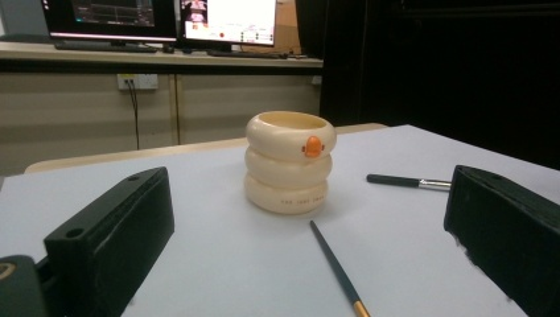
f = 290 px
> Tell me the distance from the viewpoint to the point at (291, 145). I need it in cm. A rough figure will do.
29cm.
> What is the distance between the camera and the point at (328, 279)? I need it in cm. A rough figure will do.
It's about 24cm away.
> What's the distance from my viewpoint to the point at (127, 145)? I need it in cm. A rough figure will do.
Looks like 139cm.
